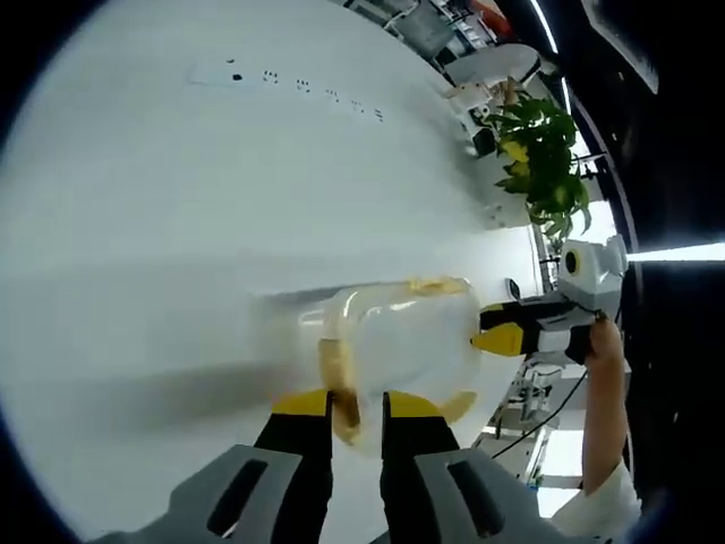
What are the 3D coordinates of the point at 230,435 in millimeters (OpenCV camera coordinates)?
(-94, 113, 128)

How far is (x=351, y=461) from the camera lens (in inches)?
7.31

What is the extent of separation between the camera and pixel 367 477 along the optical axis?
193 mm

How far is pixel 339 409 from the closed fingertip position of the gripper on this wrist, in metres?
0.02

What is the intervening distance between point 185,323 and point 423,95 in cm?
62.7

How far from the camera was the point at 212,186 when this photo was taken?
0.15 metres

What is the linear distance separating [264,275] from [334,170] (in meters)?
0.13

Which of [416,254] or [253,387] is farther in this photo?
[416,254]

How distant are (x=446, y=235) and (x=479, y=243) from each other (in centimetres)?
14.3

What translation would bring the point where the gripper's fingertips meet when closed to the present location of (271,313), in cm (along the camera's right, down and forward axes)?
(-6.3, -2.6, 4.4)

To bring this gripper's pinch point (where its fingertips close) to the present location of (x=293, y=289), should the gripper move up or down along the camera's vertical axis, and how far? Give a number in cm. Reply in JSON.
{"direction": "up", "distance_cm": 4.3}

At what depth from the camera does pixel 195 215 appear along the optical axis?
0.14 m

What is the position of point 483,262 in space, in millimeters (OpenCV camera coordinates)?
(248, -36, 436)

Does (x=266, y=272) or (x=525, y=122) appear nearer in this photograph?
(x=266, y=272)

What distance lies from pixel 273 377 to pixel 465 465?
147mm

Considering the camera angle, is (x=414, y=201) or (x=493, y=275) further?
(x=493, y=275)

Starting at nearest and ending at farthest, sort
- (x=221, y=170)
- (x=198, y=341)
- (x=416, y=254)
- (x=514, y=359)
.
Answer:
(x=198, y=341) < (x=221, y=170) < (x=416, y=254) < (x=514, y=359)

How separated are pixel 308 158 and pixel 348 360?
0.620 ft

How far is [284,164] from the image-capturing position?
0.19m

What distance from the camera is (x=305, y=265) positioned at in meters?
0.19

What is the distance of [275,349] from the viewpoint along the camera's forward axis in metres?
0.17

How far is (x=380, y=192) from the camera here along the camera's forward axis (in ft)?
0.87

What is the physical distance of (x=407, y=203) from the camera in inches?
11.60

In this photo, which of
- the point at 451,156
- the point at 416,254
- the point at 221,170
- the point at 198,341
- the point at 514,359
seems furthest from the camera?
the point at 514,359

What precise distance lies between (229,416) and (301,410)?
94 mm

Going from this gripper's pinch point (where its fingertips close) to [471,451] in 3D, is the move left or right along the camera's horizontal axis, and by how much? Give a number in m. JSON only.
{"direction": "right", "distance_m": 0.037}

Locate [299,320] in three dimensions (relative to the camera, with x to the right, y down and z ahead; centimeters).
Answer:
(-4.7, 3.1, 18.2)
